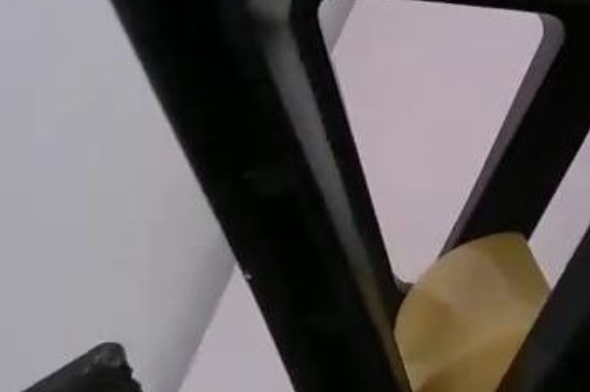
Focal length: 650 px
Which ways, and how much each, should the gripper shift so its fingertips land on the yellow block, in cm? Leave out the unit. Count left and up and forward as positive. -0.9, +1.5, -0.4
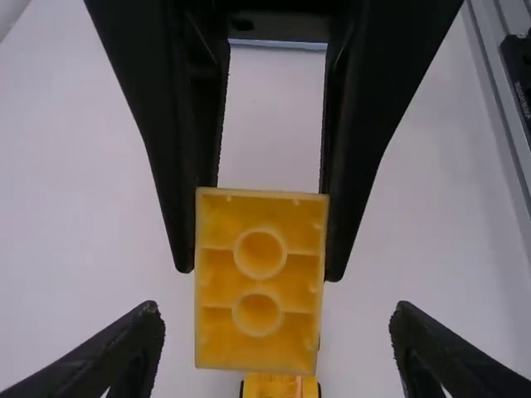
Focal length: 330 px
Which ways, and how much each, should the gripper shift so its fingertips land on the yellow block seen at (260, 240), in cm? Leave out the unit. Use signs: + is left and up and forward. +0.3, +2.9, -0.2
